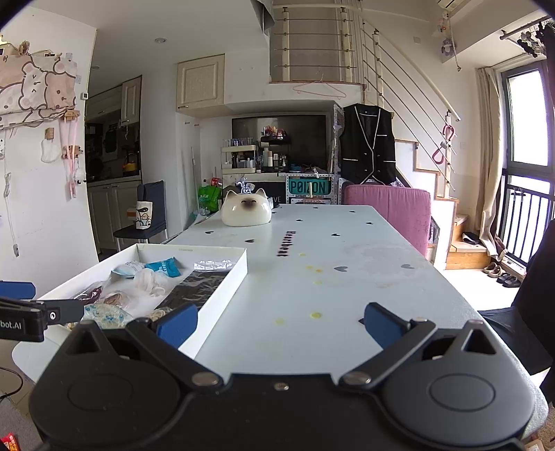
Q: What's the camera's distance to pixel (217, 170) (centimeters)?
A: 263.3 cm
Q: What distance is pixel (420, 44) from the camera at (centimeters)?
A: 191.5 cm
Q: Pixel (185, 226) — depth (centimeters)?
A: 239.6 cm
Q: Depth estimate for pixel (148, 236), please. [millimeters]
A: 1999 mm
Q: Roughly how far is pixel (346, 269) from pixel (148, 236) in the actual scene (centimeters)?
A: 195.7 cm
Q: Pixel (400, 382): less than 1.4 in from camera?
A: no
